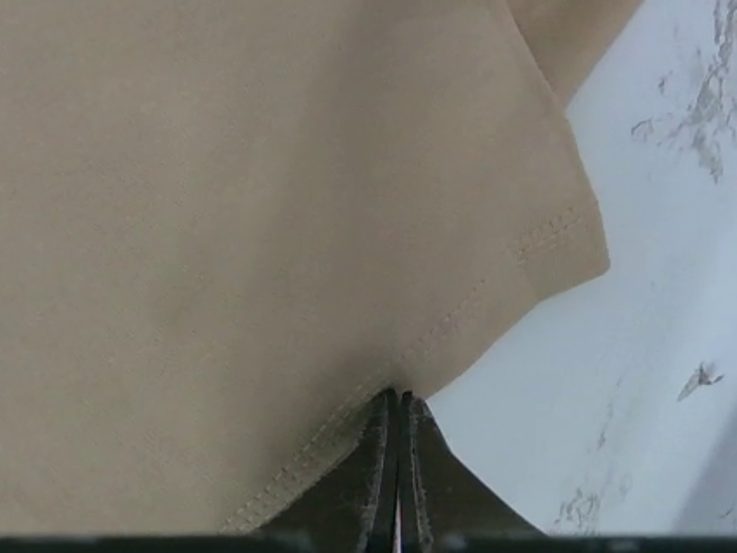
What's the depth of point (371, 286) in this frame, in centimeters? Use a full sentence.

Looking through the camera, point (371, 286) is about 14.6 cm away.

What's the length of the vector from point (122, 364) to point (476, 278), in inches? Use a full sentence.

Between point (122, 364) and point (476, 278), the distance is 3.0 in.

